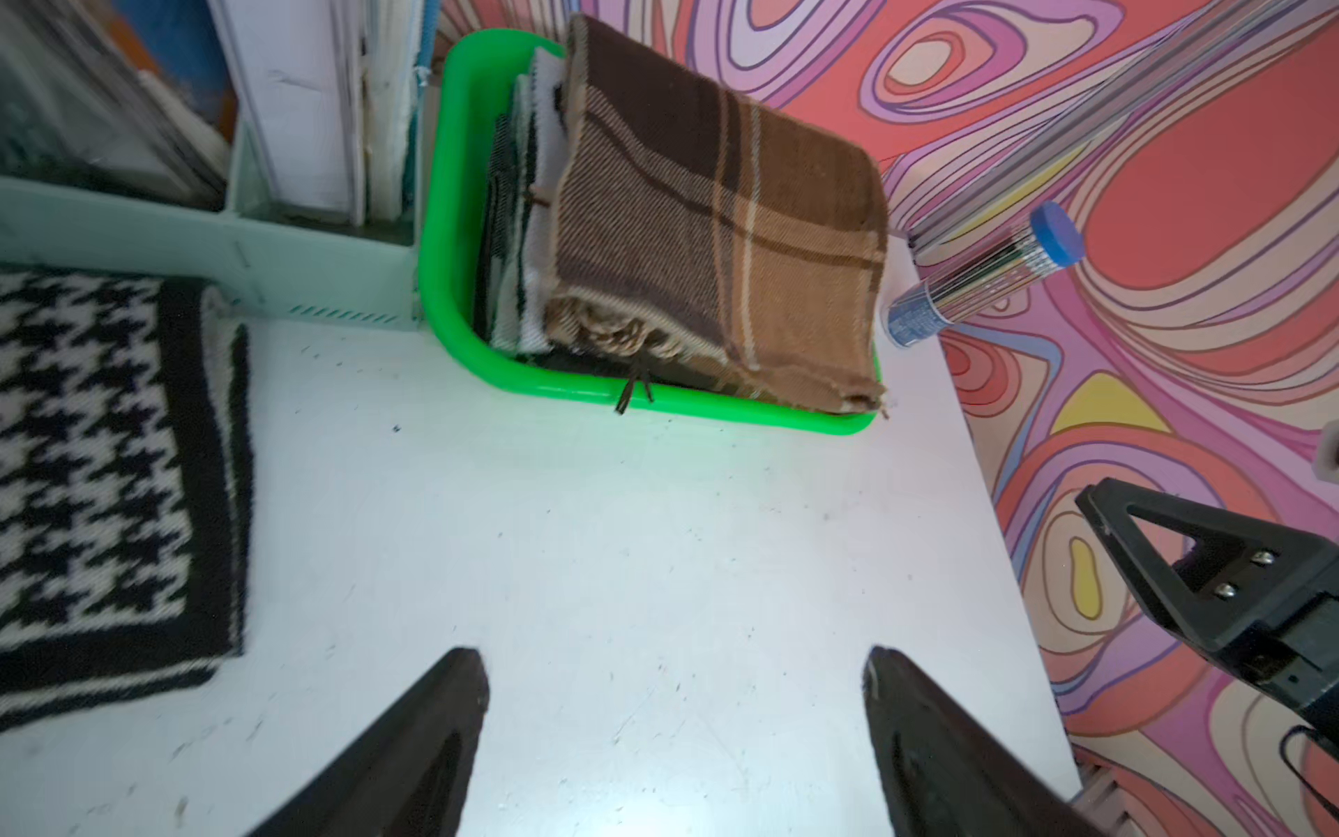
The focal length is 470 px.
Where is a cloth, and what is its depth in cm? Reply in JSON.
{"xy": [123, 356], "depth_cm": 22.1}
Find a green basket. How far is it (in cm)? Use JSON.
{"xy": [485, 62], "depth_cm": 32.8}
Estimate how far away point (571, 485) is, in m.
0.35
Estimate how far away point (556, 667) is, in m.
0.31
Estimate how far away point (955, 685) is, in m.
0.49
